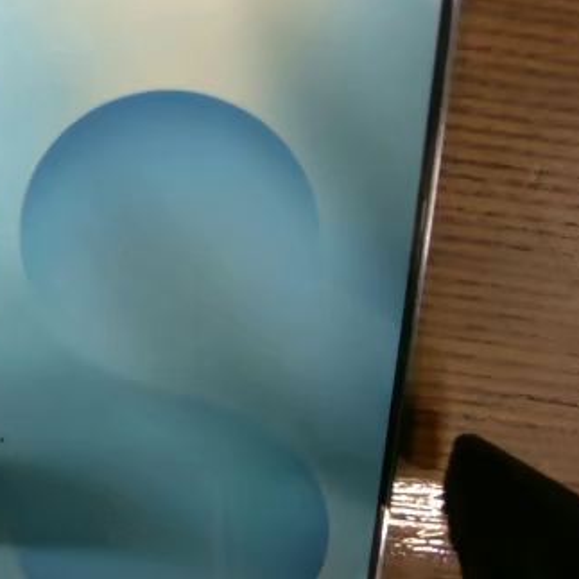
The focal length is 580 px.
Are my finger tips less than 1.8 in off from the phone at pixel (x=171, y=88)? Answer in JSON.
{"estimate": false}
